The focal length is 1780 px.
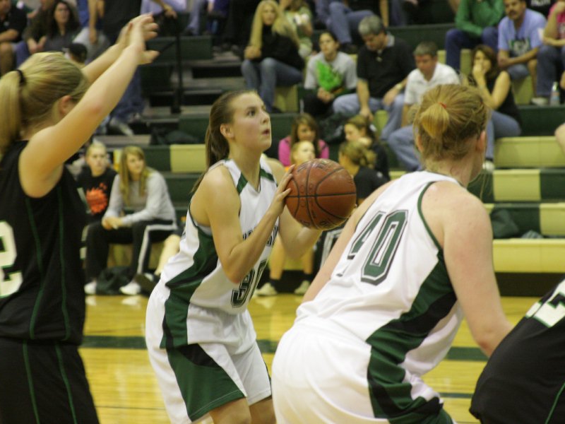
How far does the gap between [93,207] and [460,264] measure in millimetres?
14762

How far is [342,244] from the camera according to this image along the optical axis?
14.6 feet

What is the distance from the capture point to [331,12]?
21048 mm

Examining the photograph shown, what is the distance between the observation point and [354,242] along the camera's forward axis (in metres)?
4.33

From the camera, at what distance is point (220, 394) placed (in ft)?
19.5

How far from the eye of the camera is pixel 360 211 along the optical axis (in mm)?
4489

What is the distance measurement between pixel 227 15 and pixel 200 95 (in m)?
2.17

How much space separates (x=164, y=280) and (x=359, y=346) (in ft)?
7.70

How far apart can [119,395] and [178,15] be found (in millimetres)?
15261

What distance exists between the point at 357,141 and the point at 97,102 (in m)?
11.6

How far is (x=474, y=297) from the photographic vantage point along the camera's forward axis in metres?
3.90

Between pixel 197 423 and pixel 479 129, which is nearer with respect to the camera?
pixel 479 129

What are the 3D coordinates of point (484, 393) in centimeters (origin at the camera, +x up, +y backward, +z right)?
(-41, -402, 46)

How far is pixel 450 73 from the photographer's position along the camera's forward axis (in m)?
17.1

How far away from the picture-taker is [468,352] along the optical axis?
11.6 meters

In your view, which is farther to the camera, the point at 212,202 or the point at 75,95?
the point at 212,202

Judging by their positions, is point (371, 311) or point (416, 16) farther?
point (416, 16)

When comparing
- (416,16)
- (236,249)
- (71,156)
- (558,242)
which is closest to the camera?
(71,156)

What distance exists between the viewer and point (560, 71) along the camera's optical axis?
1826 cm

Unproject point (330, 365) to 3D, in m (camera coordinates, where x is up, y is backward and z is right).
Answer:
(-0.35, -4.08, 0.11)

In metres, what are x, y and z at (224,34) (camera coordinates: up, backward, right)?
(2.40, -24.03, -0.78)

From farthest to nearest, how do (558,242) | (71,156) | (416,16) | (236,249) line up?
(416,16), (558,242), (236,249), (71,156)

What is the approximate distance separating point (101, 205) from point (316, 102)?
2.78 meters
